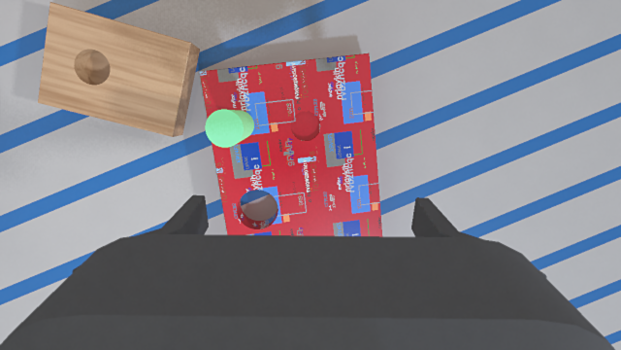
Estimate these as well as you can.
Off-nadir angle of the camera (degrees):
12 degrees
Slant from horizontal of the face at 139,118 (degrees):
0 degrees
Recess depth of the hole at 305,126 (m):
0.004 m
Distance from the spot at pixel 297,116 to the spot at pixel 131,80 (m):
0.103 m
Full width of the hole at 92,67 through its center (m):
0.020 m
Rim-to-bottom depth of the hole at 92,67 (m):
0.012 m
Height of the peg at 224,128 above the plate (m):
0.053 m
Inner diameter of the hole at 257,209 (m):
0.028 m
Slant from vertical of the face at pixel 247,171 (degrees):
90 degrees
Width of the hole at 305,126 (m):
0.019 m
